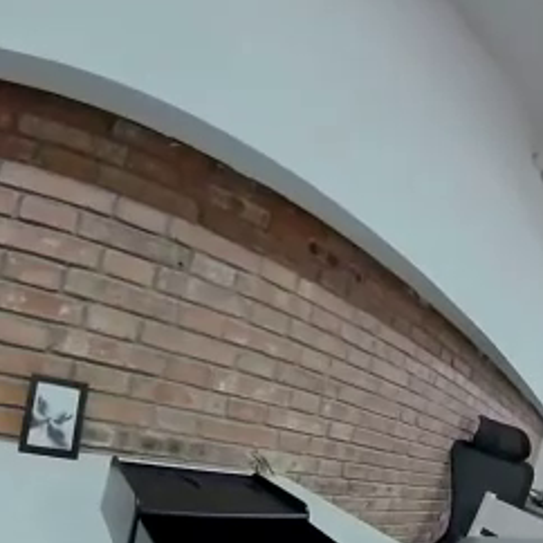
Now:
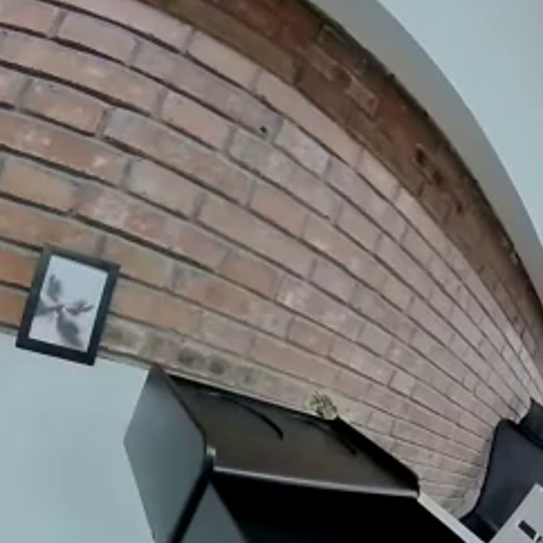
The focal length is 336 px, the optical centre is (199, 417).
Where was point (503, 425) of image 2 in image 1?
[458, 445]
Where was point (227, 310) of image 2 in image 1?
[175, 403]
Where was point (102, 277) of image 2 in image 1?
[76, 393]
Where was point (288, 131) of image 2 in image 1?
[199, 260]
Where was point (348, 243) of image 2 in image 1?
[263, 333]
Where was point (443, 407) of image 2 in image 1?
[388, 443]
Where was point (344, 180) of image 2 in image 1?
[250, 286]
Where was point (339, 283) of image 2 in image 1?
[262, 365]
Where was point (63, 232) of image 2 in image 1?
[44, 363]
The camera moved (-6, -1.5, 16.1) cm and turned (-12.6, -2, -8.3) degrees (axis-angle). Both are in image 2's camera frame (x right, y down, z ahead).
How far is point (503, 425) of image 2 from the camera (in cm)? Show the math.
In image 1: (458, 445)
Lens distortion: too large to triangulate
Depth by eye ≈ 113.5 cm
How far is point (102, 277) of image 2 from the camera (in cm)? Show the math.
In image 1: (76, 393)
Lens distortion: too large to triangulate
Depth by eye ≈ 44.6 cm
